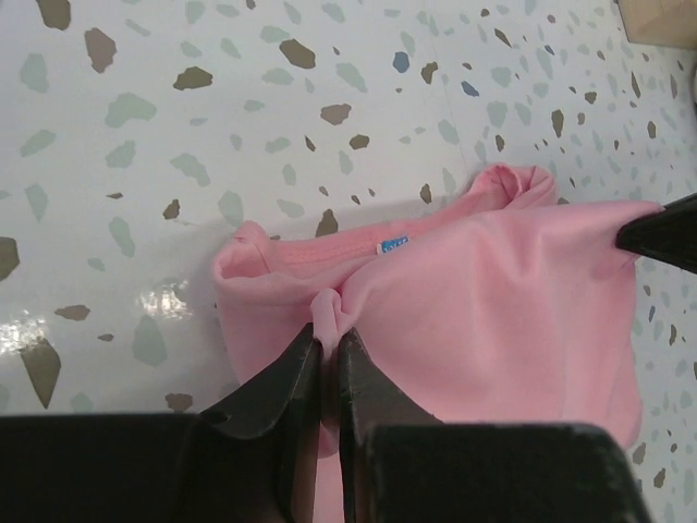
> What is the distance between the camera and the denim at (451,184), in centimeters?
Denim not visible.
> Find the pink t-shirt and give the pixel.
(489,294)
